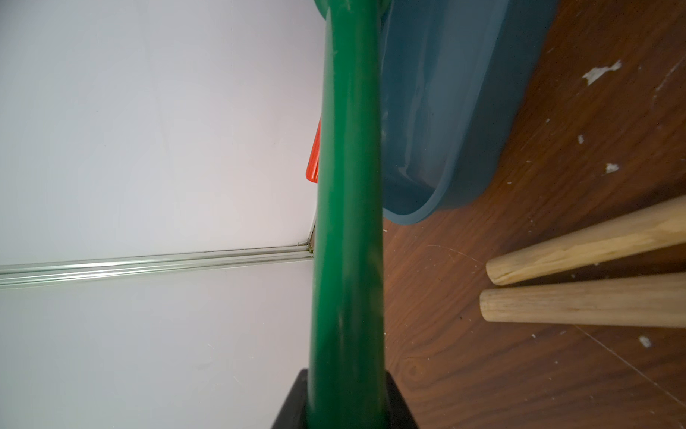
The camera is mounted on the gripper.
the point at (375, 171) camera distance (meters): 0.08
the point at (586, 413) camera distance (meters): 0.15
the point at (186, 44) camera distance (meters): 0.35
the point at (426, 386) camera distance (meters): 0.27
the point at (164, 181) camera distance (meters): 0.46
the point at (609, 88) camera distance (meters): 0.15
